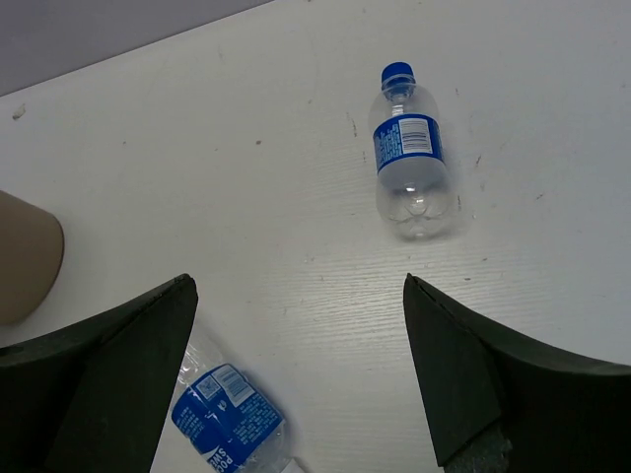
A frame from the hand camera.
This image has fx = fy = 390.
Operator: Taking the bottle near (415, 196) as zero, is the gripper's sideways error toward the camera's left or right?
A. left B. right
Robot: A. left
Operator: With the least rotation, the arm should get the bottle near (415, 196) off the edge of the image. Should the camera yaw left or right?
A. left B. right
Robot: A. left
